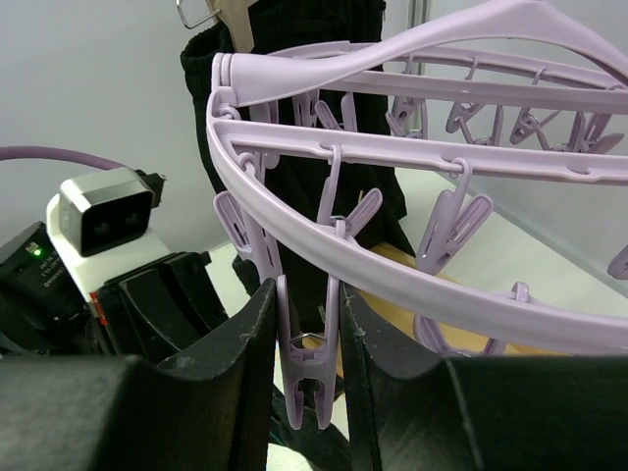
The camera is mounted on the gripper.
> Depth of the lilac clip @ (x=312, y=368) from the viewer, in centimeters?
approx. 15.0 cm
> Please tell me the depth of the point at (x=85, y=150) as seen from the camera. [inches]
approx. 23.6 in
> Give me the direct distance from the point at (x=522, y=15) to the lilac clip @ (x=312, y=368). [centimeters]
approx. 21.3 cm
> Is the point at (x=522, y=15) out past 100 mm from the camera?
yes
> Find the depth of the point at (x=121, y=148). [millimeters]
approx. 625 mm
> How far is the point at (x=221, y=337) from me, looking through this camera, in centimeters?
approx. 9.1 cm
